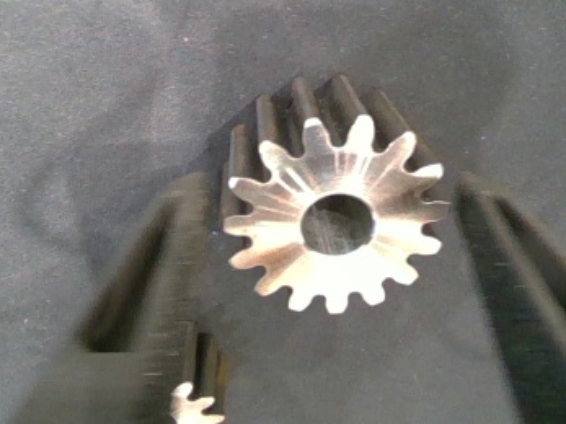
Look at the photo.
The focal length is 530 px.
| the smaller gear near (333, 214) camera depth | 11.1 cm. |
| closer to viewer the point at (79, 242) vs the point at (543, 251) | The point at (543, 251). |
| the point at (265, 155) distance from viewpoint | 10.6 cm. |
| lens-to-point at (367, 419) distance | 19.8 cm. |
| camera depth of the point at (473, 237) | 10.5 cm. |
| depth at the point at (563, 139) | 14.3 cm. |
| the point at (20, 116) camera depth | 12.9 cm. |
